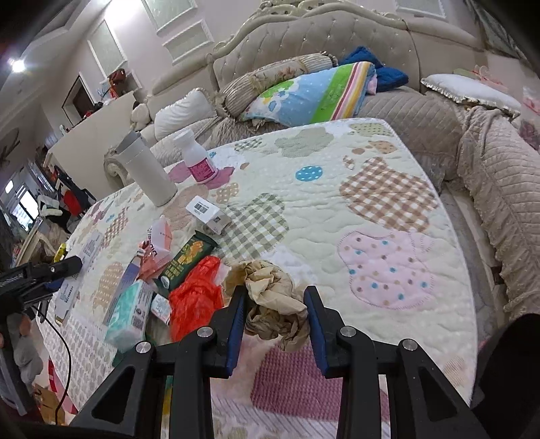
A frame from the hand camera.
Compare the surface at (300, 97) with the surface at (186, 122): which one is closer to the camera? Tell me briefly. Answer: The surface at (300, 97) is the nearer one.
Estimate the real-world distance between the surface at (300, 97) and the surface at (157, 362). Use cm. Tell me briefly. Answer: My estimate is 94.1 centimetres.
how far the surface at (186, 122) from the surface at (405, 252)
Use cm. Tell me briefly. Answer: Straight line: 178.7 centimetres.
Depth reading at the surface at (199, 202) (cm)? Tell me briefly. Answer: Roughly 28.1 centimetres.
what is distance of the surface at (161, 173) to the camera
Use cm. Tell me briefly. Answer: Somewhere near 36.7 centimetres.
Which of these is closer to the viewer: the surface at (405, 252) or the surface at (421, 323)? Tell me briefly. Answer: I'd say the surface at (421, 323).
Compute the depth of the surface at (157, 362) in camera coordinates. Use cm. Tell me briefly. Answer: 6.2 centimetres or so.
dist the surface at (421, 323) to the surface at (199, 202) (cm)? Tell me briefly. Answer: I'd say 29.8 centimetres.
